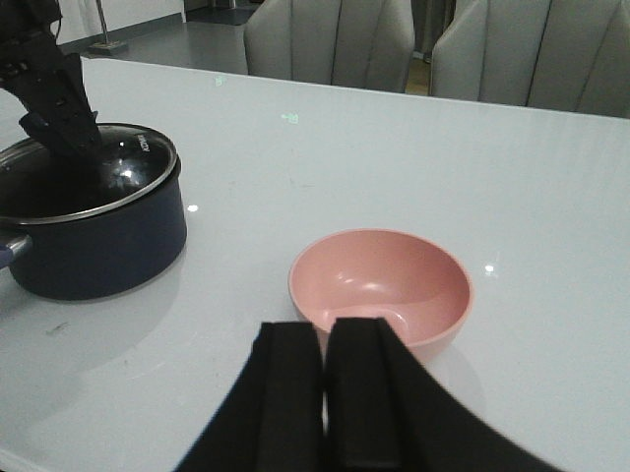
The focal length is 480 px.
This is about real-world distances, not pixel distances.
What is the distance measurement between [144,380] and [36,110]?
21.8cm

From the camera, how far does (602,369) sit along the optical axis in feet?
1.172

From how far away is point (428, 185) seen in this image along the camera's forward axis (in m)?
0.595

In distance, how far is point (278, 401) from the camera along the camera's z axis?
0.081 meters

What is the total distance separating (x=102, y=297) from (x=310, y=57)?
3.556 feet

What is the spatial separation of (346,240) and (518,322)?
0.154 metres

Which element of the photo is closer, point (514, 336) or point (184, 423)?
point (184, 423)

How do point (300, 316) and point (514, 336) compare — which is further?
point (514, 336)

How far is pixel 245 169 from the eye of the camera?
25.03 inches

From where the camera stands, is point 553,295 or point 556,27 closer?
point 553,295

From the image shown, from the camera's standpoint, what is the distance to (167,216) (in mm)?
420

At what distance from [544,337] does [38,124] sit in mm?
436

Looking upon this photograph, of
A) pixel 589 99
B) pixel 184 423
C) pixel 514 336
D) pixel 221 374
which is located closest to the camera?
pixel 184 423

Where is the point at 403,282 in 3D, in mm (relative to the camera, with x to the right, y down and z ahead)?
(77, 49, 409)

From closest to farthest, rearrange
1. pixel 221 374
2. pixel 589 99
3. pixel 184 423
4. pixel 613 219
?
1. pixel 184 423
2. pixel 221 374
3. pixel 613 219
4. pixel 589 99

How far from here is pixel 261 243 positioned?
0.496 meters

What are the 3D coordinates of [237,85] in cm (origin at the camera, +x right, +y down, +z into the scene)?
(-14.3, -26.8, 93.4)

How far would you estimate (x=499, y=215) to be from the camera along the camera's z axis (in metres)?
0.535

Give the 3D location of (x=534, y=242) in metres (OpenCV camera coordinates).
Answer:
(0.224, 0.018, 0.493)

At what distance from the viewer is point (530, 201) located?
560 millimetres

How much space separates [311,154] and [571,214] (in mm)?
327

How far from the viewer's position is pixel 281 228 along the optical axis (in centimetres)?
51.8
